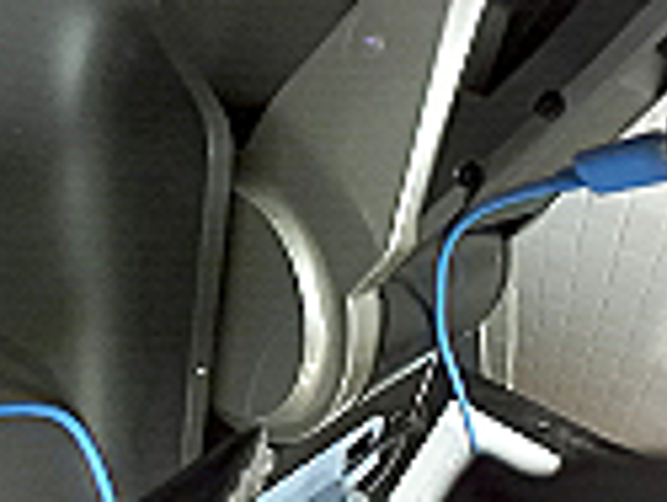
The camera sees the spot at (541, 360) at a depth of 162.1cm.
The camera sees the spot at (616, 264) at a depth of 115.1cm.
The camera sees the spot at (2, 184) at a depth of 16.2cm.
